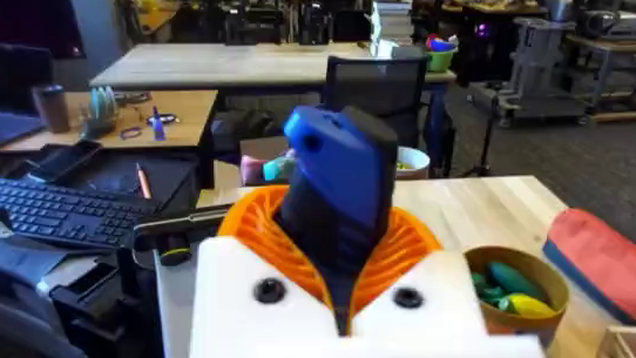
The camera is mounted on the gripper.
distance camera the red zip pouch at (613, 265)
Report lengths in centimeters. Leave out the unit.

61.2

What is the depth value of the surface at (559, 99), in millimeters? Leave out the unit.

3801

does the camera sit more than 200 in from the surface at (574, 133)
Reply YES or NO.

NO

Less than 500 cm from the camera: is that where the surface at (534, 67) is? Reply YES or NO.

YES

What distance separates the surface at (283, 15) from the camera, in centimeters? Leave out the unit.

363.0

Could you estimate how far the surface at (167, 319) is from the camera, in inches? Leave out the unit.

11.0

